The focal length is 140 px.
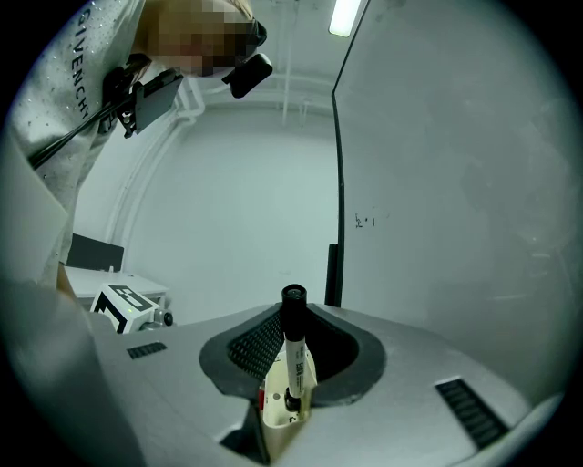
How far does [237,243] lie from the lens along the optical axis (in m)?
1.323

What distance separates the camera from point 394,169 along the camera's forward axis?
4.90 inches

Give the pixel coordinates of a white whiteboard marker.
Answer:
(293, 366)

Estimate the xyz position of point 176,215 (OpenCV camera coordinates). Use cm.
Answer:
(-135.4, -20.5, 132.8)

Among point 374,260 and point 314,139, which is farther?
point 314,139

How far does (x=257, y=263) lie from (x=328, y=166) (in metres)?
1.457

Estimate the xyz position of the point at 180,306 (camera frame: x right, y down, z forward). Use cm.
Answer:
(-116.5, 76.0, 111.1)

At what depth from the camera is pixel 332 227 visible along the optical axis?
4.766 ft

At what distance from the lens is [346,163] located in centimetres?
25.4

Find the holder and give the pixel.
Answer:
(278, 420)

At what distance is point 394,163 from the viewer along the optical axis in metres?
0.124

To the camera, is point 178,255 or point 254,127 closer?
point 178,255

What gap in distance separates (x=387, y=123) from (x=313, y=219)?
133.2cm

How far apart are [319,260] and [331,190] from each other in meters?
0.837

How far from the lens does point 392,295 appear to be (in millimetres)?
110

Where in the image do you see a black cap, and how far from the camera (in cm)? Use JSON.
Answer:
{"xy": [291, 296], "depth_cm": 9.5}

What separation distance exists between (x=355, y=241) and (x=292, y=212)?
1282 mm

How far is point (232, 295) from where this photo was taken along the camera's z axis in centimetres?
120.4

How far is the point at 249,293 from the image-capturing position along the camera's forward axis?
122.4 cm

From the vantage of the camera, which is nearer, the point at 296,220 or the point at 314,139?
the point at 296,220
